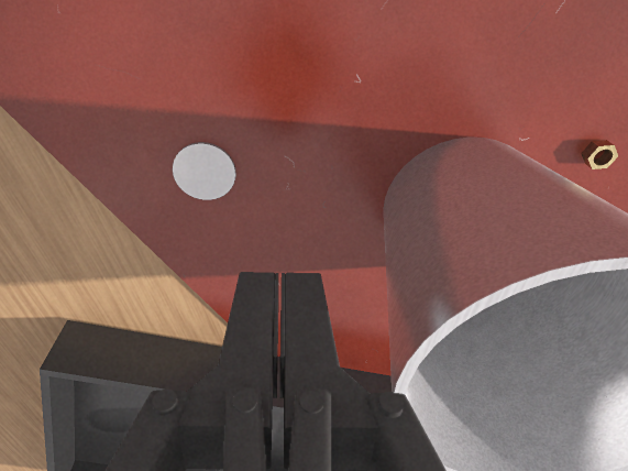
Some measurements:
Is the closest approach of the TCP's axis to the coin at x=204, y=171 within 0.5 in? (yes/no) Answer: No
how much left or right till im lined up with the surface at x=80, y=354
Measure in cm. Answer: 9.5 cm to the left
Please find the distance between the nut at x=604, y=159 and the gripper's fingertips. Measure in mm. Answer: 140 mm
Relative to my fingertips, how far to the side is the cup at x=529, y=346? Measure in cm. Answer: 9.0 cm to the right
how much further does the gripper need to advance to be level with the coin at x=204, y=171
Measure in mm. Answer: 65 mm
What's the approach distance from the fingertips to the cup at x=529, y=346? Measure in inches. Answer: 0.7 in
